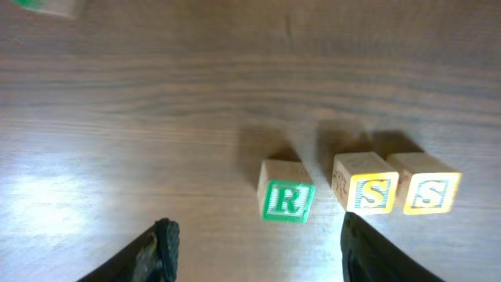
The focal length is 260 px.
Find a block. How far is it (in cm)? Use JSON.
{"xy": [430, 179], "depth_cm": 15.8}
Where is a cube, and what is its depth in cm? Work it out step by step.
Location: (364, 175)
Endpoints: (332, 183), (397, 183)
Apparent size = 397 - 332 = 65 px
True size ≈ 4.1 cm
Distance = focal length · true size / apparent size = 260 · 4.1 / 65 = 16.4 cm
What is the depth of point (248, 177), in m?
0.19
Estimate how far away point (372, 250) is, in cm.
7.6
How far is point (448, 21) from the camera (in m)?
0.15
